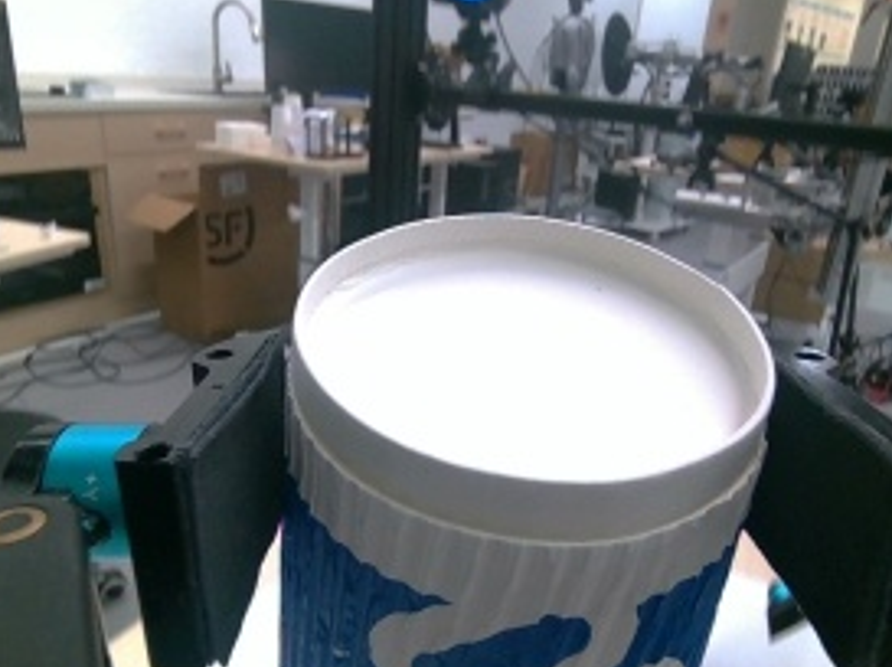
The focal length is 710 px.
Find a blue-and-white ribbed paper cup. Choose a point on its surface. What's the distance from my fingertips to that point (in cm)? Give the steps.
Where the fingertips would meet: pixel (501, 419), depth ≈ 11.4 cm
Blue-and-white ribbed paper cup: pixel (530, 371), depth ≈ 8.5 cm
Ahead = object depth - fingertip depth = 8.5 - 11.4 = -2.9 cm
Right of the fingertips ≈ 0.1 cm
Down from the fingertips ≈ -0.8 cm
Straight-line distance = sqrt(ahead^2 + right^2 + down^2) = sqrt((-2.9)^2 + 0.1^2 + (-0.8)^2) = 3.0 cm
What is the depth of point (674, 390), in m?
0.085
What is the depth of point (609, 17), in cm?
444.5
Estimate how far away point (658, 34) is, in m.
4.707
